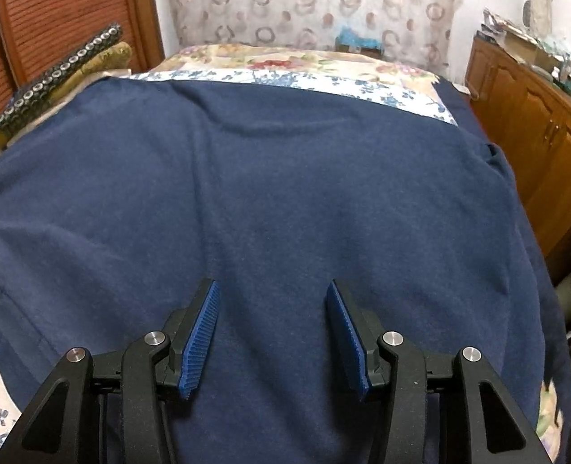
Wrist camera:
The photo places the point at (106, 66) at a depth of 34.0 centimeters.
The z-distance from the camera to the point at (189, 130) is 21.6 centimeters.
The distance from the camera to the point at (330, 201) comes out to 15.4 centimeters.
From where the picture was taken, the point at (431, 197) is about 15.1 centimeters away.
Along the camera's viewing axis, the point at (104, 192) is 17.0 centimeters out.
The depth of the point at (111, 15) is 74.4 centimeters.
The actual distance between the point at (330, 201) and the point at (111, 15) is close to 133.7 centimeters.
